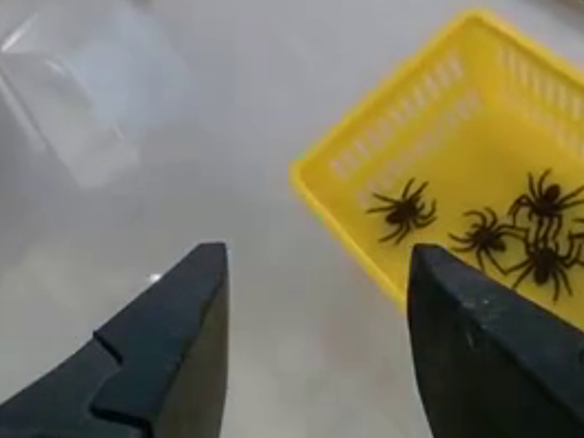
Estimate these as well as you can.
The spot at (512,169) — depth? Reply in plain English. 33.1 cm from the camera.
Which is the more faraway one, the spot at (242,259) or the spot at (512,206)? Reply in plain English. Farther: the spot at (242,259)
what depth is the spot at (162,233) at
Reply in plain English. The spot at (162,233) sits about 40.2 cm away.
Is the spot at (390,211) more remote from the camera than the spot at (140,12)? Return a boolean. False
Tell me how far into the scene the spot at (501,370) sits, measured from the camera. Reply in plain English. Close to 7.8 cm.
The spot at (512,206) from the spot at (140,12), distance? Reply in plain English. Best guess: 29.6 cm.
